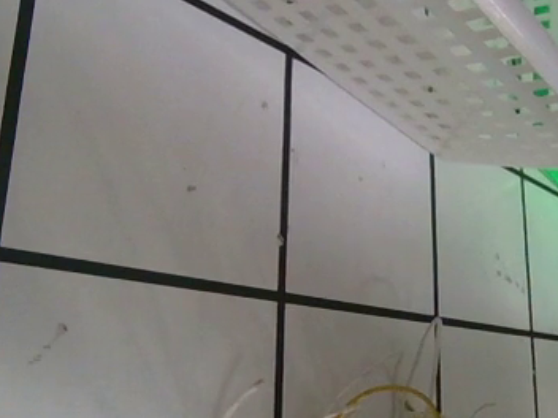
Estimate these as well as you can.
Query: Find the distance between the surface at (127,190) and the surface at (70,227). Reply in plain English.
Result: The estimated distance from the surface at (70,227) to the surface at (127,190) is 0.9 inches.
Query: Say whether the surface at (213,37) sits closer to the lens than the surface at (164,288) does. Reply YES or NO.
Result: NO
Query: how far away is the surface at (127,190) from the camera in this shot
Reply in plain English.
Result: Measured from the camera, the surface at (127,190) is 7.7 inches away.
